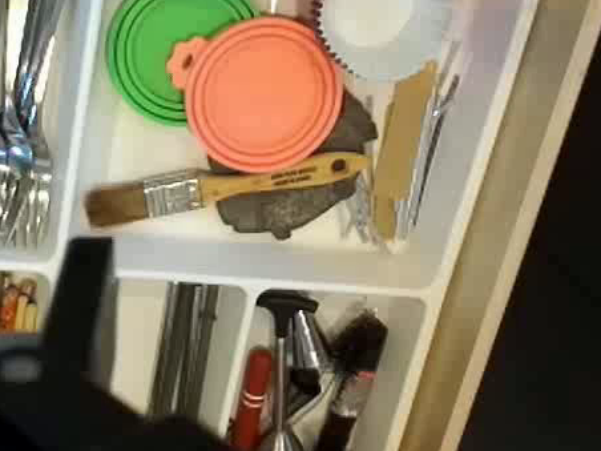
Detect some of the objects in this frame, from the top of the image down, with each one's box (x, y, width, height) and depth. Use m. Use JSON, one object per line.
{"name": "coral silicone lid", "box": [169, 16, 173, 157], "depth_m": 0.559}
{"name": "wooden pastry brush", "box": [84, 153, 283, 74], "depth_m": 0.578}

